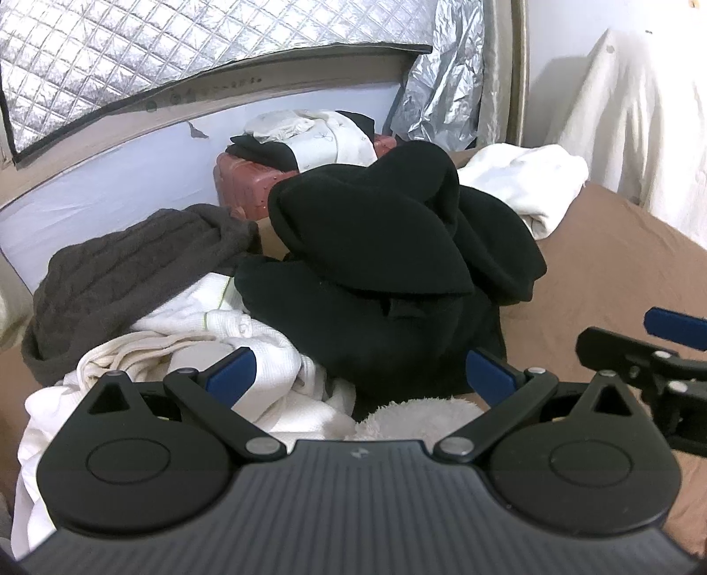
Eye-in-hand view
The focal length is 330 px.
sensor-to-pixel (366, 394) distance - 285 millimeters
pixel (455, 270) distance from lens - 259 millimeters
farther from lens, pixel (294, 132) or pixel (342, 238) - pixel (294, 132)
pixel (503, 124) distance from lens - 1145 millimeters
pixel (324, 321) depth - 246 millimeters
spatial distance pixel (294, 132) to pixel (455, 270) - 510 millimeters
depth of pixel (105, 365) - 184 millimeters
